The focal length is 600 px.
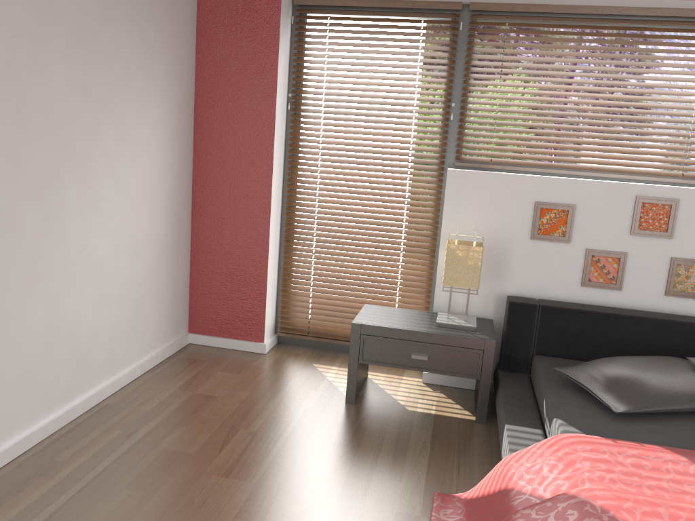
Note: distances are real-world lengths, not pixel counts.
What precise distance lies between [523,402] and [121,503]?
1.73m

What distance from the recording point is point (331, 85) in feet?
11.6

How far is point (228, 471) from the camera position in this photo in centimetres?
234

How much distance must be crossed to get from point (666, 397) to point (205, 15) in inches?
119

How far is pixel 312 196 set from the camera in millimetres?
3641

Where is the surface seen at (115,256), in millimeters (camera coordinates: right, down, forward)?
(-1111, -18, 2885)

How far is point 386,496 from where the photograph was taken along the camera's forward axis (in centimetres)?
225

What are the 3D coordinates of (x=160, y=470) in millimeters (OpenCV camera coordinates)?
(-719, 808, 2315)

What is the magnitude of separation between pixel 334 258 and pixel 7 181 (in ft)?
6.35

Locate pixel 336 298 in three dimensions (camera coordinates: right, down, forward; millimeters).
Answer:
(-65, 238, 3730)

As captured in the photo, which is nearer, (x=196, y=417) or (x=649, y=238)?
(x=196, y=417)

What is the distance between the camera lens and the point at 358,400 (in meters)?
3.09

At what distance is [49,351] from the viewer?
8.15ft

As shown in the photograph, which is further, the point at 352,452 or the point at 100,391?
the point at 100,391

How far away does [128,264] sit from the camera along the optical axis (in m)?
3.01

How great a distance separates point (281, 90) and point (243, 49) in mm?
304

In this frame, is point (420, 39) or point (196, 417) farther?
point (420, 39)

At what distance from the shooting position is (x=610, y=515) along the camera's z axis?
63.3 inches

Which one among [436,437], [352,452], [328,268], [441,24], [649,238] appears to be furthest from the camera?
[328,268]

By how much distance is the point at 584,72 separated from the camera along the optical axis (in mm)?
3260

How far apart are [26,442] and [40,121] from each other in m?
1.25

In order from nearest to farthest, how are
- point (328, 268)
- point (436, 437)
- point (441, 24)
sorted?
point (436, 437), point (441, 24), point (328, 268)

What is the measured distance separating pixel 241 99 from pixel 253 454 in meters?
2.00
